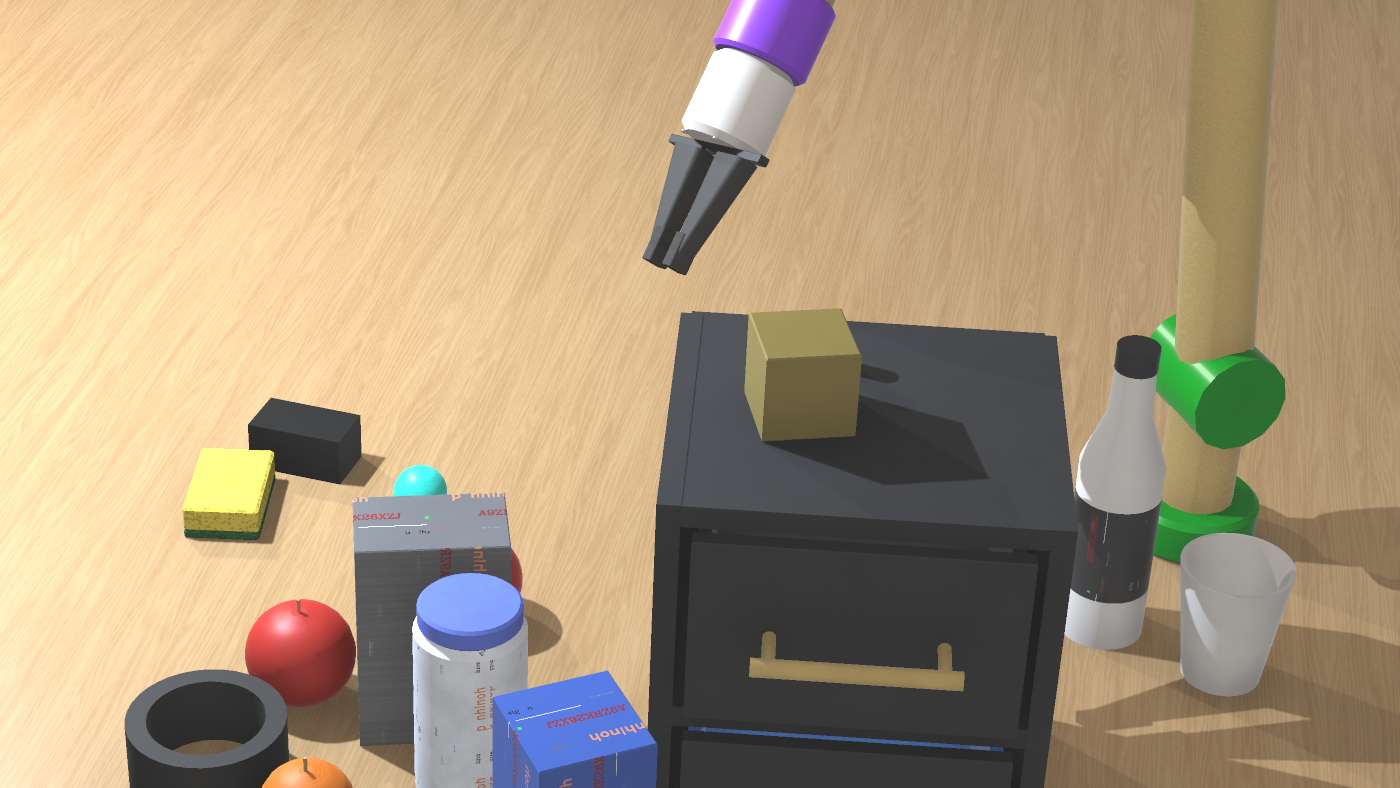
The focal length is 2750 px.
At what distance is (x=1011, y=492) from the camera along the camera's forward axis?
5.146ft

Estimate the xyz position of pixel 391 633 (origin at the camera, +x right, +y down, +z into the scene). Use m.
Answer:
(-0.199, 0.155, 1.773)

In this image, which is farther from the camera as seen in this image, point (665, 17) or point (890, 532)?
point (665, 17)

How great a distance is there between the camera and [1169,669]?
192.7 centimetres

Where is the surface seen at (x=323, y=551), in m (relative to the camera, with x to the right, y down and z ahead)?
(-0.275, 0.115, 2.009)

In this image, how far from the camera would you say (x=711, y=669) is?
1.585 metres

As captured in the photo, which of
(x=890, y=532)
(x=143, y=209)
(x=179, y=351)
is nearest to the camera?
(x=890, y=532)

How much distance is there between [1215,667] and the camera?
74.35 inches

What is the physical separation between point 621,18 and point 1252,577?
46.38 inches

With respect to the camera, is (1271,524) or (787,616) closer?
(787,616)

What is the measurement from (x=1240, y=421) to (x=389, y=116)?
39.17 inches

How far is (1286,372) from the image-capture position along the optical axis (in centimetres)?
229.0

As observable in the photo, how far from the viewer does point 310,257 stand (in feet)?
7.850

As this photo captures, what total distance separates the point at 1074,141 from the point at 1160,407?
19.43 inches

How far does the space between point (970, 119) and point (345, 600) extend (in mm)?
987

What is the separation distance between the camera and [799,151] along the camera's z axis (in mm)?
2612

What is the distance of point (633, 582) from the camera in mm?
1991
